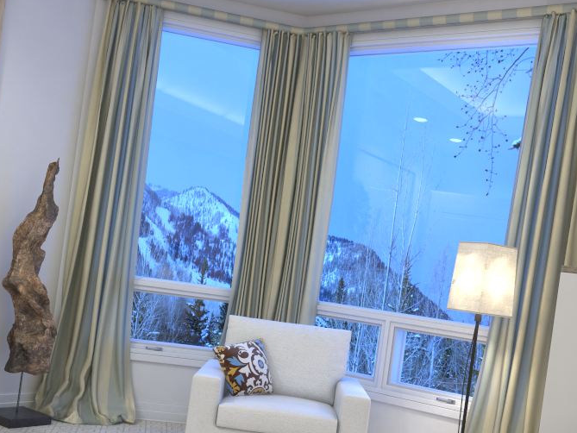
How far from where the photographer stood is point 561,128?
12.0ft

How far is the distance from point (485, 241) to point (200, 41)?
6.73 feet

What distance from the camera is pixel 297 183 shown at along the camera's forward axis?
452 centimetres

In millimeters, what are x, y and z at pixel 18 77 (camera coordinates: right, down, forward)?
(-1409, -722, 4074)

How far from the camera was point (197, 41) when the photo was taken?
4.64 meters

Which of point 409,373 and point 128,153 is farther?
point 128,153

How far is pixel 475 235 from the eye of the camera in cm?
396

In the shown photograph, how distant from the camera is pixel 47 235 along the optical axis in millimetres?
4263

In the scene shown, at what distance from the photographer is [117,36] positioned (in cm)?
442

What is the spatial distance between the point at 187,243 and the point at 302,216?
707mm

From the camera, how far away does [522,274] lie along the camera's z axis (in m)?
3.62

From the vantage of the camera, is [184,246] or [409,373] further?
[184,246]

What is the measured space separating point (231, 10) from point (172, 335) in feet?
6.38

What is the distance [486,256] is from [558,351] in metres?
0.52

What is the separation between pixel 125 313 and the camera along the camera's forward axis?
4340 millimetres

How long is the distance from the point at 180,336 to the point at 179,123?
1.26 m

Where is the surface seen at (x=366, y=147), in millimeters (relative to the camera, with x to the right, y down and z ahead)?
(445, -390, 4422)

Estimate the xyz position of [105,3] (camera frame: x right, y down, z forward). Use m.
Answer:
(-1.04, -1.20, 4.47)

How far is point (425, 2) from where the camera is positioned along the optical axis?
13.8 ft

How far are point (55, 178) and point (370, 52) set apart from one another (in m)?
1.92
